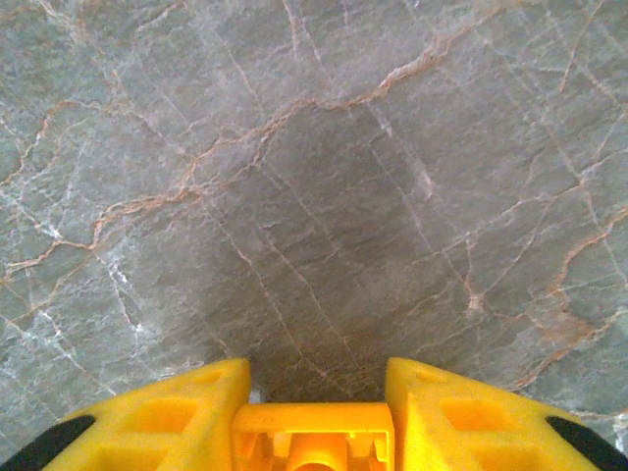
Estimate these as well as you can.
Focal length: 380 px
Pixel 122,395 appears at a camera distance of 3 inches.
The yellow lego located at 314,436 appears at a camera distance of 3 inches.
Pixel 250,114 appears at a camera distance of 3 inches.
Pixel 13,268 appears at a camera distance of 4 inches.
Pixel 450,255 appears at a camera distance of 3 inches.
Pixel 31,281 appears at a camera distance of 4 inches.
